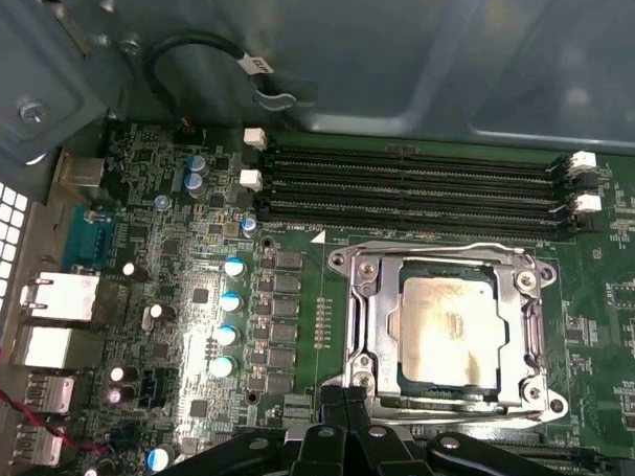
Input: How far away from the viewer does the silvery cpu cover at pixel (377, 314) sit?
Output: Approx. 0.174 m.
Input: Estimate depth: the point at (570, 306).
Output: Approx. 0.182 m.
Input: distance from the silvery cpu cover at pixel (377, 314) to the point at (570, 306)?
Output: Approx. 0.088 m.
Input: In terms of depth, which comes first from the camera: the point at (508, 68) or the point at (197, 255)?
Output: The point at (508, 68).
